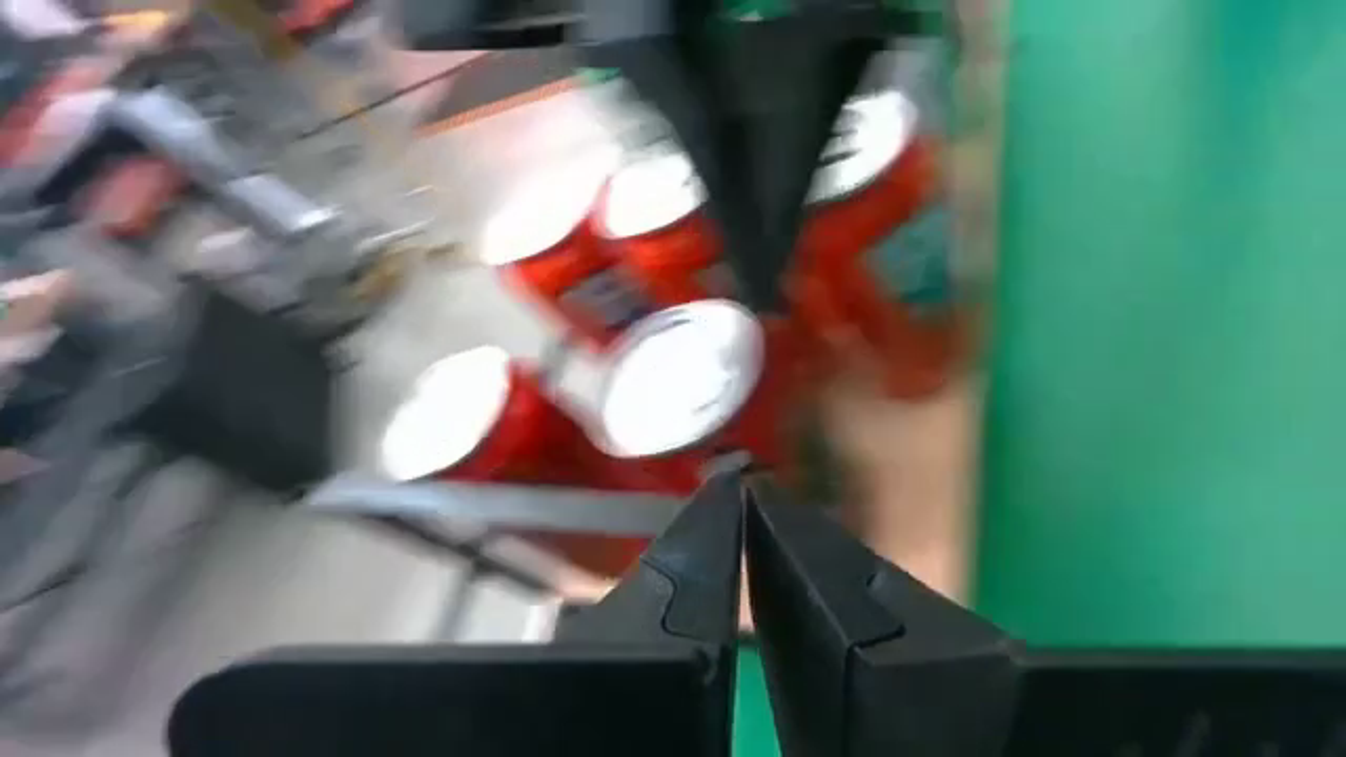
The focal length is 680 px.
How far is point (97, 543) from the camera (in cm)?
228.3
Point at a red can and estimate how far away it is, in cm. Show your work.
Location: (539, 244)
Edges: (538, 177), (579, 336)
Size in pixels = sqrt((579 - 538)^2 + (336 - 177)^2) = 164 px
Real size ≈ 7.6 cm
Depth = focal length * real size / size in pixels = 680 * 7.6 / 164 = 31.5 cm
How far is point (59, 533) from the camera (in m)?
2.253
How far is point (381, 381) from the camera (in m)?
2.355
